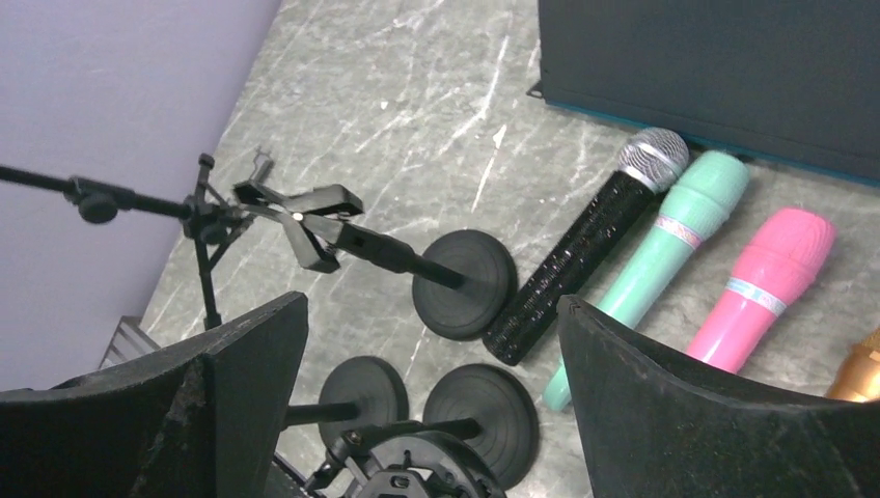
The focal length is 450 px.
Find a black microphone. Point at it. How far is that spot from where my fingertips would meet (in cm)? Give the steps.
Where the fingertips would meet: pixel (430, 303), depth ≈ 14.9 cm
Black microphone: pixel (652, 158), depth ≈ 34.5 cm
Ahead = object depth - fingertip depth = 34.5 - 14.9 = 19.6 cm
Right of the fingertips ≈ 16.3 cm
Down from the fingertips ≈ -8.7 cm
Total distance = √(ahead² + right² + down²) = √(19.6² + 16.3² + (-8.7)²) = 26.9 cm
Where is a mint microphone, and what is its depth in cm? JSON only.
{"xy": [704, 196], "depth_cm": 32.4}
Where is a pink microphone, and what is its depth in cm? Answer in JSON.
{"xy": [784, 254], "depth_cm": 29.3}
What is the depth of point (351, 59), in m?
0.63
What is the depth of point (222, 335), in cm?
10.2
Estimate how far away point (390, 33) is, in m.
0.60
